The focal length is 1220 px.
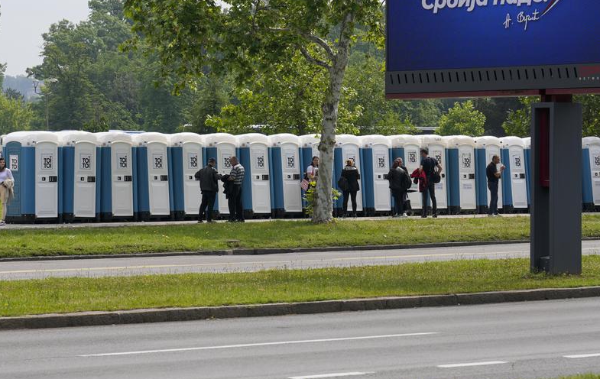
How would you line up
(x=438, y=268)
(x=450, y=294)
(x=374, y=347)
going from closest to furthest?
(x=374, y=347) → (x=450, y=294) → (x=438, y=268)

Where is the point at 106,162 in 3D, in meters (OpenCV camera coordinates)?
(-5.07, -0.71, 32.17)

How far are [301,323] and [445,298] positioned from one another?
111 inches

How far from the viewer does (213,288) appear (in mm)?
16803

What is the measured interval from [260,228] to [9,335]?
15628mm

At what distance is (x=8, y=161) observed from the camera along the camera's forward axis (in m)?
31.4

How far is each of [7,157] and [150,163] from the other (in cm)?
372

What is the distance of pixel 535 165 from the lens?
62.2ft

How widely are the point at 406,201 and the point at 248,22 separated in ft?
29.0

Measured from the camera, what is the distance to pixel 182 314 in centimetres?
1476

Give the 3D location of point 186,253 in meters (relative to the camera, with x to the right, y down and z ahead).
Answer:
(-2.27, 1.27, 24.51)

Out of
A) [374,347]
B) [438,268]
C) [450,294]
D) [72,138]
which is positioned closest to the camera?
[374,347]

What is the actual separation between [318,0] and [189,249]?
757cm

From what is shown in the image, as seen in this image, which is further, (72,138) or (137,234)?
(72,138)

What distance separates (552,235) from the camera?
1856cm

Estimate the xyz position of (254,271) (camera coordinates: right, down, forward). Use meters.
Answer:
(-0.73, 1.31, 19.58)

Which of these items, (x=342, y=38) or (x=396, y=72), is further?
(x=342, y=38)

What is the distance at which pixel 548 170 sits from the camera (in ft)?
61.9

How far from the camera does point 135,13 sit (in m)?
30.3

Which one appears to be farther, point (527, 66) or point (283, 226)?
point (283, 226)

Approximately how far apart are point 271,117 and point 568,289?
101 feet

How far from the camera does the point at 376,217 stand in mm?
35666

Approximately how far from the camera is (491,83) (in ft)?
60.6
